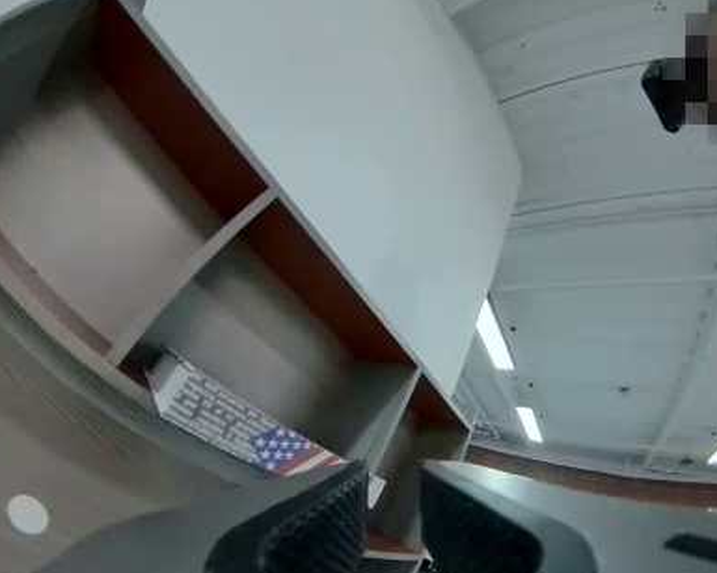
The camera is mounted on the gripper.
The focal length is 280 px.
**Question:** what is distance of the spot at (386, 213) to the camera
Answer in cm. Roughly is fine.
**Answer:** The spot at (386, 213) is at a depth of 61 centimeters.

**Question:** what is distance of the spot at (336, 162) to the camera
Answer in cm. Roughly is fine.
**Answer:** The spot at (336, 162) is at a depth of 53 centimeters.

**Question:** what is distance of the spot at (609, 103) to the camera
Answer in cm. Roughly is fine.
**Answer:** The spot at (609, 103) is at a depth of 100 centimeters.

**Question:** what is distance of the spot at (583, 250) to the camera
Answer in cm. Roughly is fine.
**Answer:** The spot at (583, 250) is at a depth of 162 centimeters.

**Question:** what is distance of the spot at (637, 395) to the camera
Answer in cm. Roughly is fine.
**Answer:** The spot at (637, 395) is at a depth of 210 centimeters.

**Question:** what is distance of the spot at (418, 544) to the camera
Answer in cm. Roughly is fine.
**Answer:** The spot at (418, 544) is at a depth of 40 centimeters.

